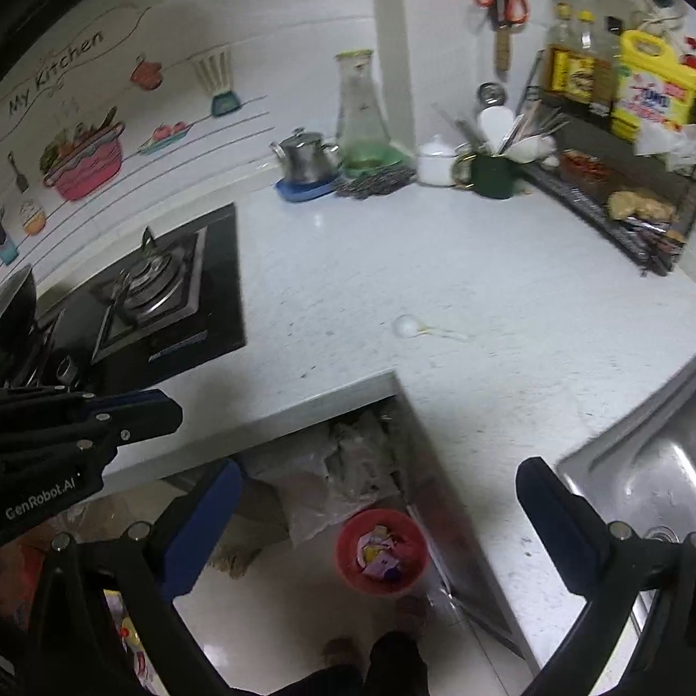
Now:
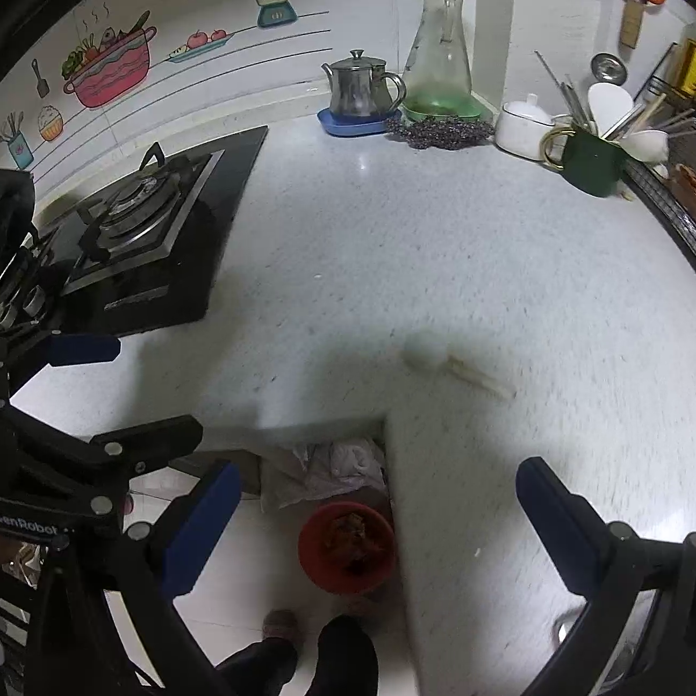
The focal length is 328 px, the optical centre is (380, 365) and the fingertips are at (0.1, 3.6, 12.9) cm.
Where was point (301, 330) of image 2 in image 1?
[321, 335]
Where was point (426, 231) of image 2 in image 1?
[385, 257]
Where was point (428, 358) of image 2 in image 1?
[412, 331]
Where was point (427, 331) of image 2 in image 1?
[406, 316]
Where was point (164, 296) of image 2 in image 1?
[206, 338]
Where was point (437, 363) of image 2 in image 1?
[420, 332]
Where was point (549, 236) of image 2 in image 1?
[473, 238]
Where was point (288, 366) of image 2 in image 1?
[320, 357]
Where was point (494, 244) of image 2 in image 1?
[435, 253]
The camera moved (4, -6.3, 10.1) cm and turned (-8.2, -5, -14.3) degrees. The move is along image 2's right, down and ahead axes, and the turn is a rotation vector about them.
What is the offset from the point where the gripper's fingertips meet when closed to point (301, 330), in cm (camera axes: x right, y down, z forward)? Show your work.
Same point in image 1: (321, 335)
Lens distortion: small
Without the rotation = (321, 335) rotated by (8.2, 5, 14.3) degrees = (364, 277)
Disparity in x = 364 - 301 = 63 px
Pixels from centre = 364 - 380 = -16 px
Depth = (focal length * move right - pixels from centre * move ahead) / disparity = (328 * 4 - (-16) * 10.1) / 63 = (1312 - (-161.6)) / 63 = 1473.6 / 63 = 23.4 cm
Right of the camera = (x - centre x) * depth / focal length = (301 - 380) * 23.4 / 328 = -5.6 cm
Down from the camera = (y - centre y) * depth / focal length = (330 - 365) * 23.4 / 328 = -2.5 cm
From the fingertips = (right, down, depth) - fingertips = (-5.6, -2.5, 23.4) - (0.1, 3.6, 12.9) = (-5.7, -6.1, 10.5) cm
If I closed now, would that point be between the fingertips? no
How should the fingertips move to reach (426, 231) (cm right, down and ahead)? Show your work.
Same point in image 1: (385, 257)
Lens distortion: small
Without the rotation = (385, 257) rotated by (8.2, 5, 14.3) degrees = (449, 210)
Disparity in x = 449 - 426 = 23 px
Pixels from centre = 449 - 380 = 69 px
Depth = (focal length * move right - pixels from centre * move ahead) / disparity = (328 * 4 - 69 * 10.1) / 23 = (1312 - 696.9) / 23 = 615.1 / 23 = 26.7 cm
Right of the camera ≈ 4.0 cm
Down from the camera ≈ -11.7 cm
From the fingertips = (right, down, depth) - fingertips = (4.0, -11.7, 26.7) - (0.1, 3.6, 12.9) = (3.9, -15.3, 13.8) cm
If I closed now, would that point be between the fingertips? no
